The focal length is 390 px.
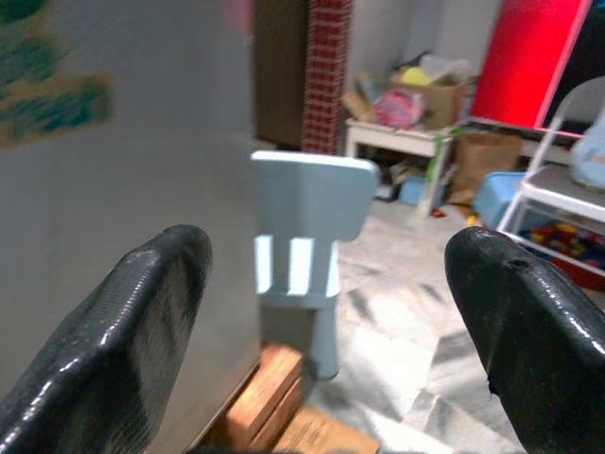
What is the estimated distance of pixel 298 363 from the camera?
0.892m

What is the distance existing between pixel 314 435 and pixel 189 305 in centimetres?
96.6

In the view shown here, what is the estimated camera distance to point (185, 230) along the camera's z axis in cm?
9.3

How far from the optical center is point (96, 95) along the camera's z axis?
1.144 feet

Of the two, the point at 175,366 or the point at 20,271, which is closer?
the point at 175,366

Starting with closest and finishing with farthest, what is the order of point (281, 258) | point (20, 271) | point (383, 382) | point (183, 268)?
point (183, 268) → point (20, 271) → point (281, 258) → point (383, 382)

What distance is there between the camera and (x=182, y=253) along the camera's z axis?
7.6 cm

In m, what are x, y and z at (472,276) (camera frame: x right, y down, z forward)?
(0.039, 0.011, 0.089)

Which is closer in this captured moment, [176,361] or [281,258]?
[176,361]

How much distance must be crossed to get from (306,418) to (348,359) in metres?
0.224

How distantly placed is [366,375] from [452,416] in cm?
24.0

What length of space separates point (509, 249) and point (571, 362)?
0.028 m

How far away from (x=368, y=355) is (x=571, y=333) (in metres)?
1.150

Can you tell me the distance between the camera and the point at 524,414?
0.240 ft

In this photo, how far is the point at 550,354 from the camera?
0.064 meters

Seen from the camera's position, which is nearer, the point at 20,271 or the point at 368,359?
the point at 20,271

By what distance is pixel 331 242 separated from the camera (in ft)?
2.757

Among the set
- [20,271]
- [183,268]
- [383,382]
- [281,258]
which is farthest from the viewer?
[383,382]

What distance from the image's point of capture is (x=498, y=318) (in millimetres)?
78

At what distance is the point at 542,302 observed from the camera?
66 mm

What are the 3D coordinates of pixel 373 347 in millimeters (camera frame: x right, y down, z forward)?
(212, 359, 1169)

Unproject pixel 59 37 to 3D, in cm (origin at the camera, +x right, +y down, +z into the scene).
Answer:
(-19.8, -15.6, 30.8)

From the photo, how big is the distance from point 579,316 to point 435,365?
46.24 inches
